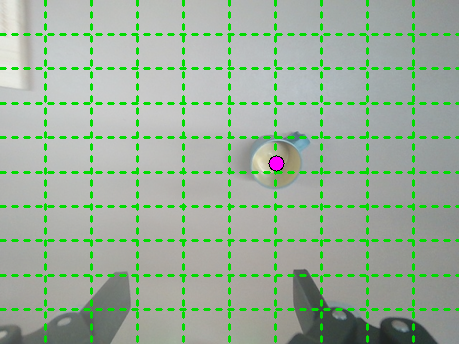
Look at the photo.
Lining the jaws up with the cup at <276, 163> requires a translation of 101 millimeters right and 36 millimeters up.
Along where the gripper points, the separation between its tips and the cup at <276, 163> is 375 millimeters.
